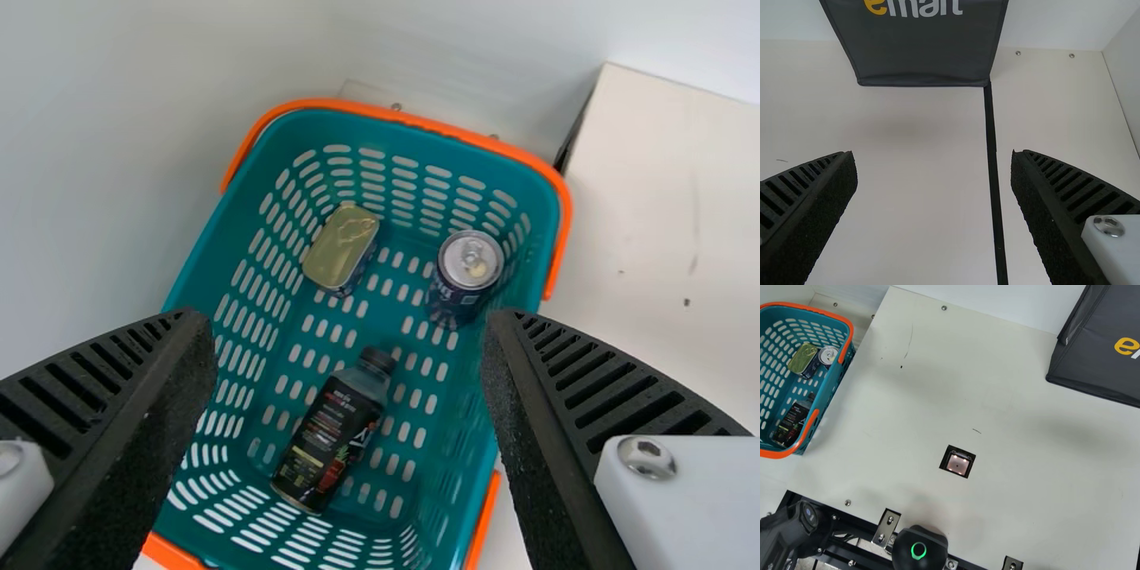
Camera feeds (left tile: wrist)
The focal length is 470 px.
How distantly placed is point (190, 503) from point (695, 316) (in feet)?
1.445

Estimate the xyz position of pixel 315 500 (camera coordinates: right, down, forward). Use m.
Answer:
(-0.059, 0.204, 0.422)

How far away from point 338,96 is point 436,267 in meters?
0.358

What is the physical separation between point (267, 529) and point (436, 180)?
34.8 centimetres

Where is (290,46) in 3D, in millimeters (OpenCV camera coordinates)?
(-101, -261, 520)

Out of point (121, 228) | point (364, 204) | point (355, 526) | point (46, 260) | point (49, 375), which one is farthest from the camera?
point (364, 204)

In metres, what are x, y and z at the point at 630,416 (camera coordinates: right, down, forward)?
(0.043, 0.024, 0.079)

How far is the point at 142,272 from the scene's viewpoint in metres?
0.445

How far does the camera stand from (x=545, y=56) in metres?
0.491

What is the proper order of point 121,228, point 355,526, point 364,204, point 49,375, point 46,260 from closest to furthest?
point 49,375 → point 46,260 → point 121,228 → point 355,526 → point 364,204

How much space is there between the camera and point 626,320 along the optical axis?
0.384 metres

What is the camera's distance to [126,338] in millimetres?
101

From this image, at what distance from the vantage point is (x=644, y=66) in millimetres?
455

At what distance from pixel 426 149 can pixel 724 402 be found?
1.046 feet

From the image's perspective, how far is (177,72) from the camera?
40.4 centimetres

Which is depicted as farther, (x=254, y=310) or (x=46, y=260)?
(x=254, y=310)

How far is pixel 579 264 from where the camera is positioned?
15.83 inches

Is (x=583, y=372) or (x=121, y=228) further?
(x=121, y=228)

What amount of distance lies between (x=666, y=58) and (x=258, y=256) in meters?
0.432

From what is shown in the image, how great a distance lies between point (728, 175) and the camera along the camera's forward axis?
16.63 inches

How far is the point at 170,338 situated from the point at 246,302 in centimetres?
34.4

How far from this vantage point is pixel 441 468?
40.2 centimetres

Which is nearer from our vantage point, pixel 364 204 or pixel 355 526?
pixel 355 526
